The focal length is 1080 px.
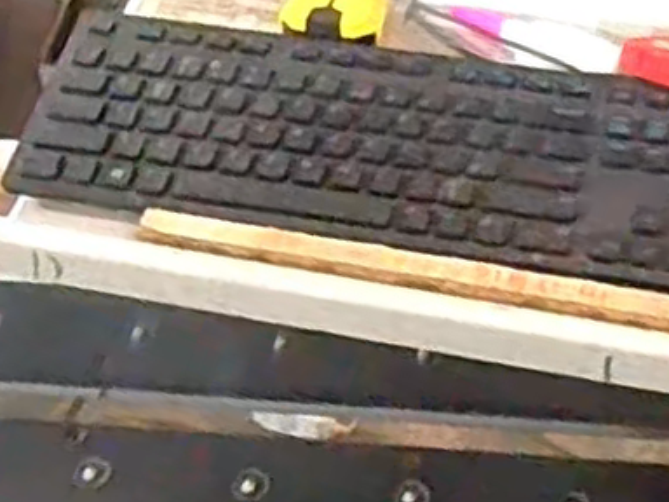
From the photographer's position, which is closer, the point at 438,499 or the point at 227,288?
the point at 227,288

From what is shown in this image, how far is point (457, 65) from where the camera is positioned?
1.920ft

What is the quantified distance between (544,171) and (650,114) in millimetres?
70

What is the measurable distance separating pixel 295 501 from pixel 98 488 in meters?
0.121

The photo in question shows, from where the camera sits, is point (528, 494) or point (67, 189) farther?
point (528, 494)

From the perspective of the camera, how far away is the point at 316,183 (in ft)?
1.817

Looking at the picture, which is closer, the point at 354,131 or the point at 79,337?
the point at 354,131

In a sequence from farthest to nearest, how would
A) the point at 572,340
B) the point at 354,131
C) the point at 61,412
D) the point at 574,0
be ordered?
1. the point at 61,412
2. the point at 574,0
3. the point at 354,131
4. the point at 572,340

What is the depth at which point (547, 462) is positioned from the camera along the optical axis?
0.666m

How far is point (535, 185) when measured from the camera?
538mm

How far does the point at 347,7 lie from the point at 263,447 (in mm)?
278

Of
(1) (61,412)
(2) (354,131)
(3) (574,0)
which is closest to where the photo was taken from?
(2) (354,131)

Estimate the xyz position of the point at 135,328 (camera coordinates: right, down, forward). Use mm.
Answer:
(-136, 53, 757)

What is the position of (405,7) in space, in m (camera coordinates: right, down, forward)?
(0.042, -0.143, 0.639)

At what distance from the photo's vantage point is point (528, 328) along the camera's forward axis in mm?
512

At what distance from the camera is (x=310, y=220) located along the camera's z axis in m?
0.545

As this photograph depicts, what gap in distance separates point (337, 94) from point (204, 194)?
0.090m

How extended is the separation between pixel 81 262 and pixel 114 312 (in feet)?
0.672

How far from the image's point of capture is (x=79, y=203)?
560 millimetres

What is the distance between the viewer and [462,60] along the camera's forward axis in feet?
1.930

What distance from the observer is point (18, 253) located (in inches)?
22.22

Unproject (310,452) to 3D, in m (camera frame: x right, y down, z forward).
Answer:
(-0.015, 0.127, 0.685)

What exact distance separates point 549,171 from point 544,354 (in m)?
0.095
